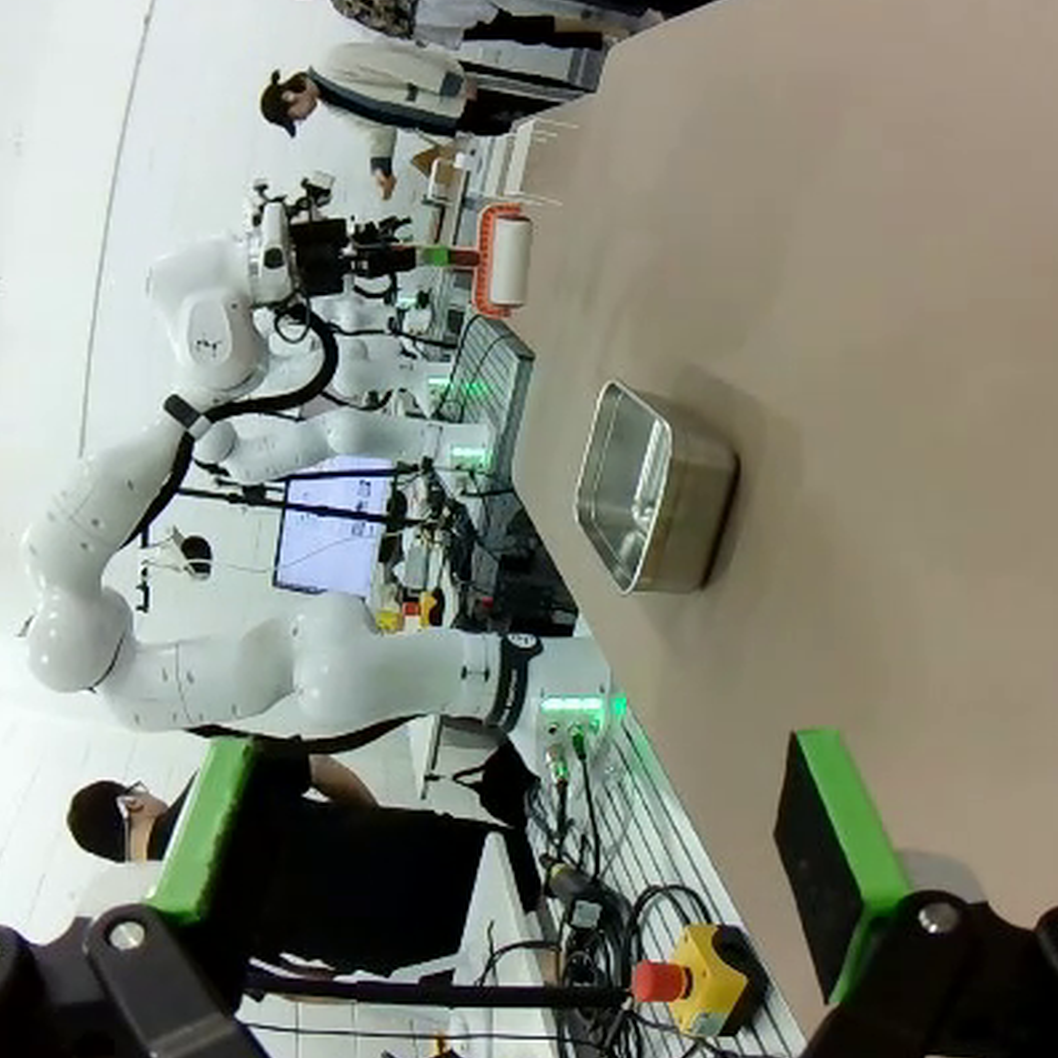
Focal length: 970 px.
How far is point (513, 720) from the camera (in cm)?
118.9
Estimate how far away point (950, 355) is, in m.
0.44
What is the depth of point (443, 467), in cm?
243.5
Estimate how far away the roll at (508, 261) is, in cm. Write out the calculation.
Actual size ≈ 10.4 cm
Edge pixels: (505, 305), (513, 217)
Size in the image = sqrt((513 - 505)^2 + (305 - 217)^2) = 88 px
Distance = focal length * actual size / size in the image = 970 * 10.4 / 88 = 114.6 cm
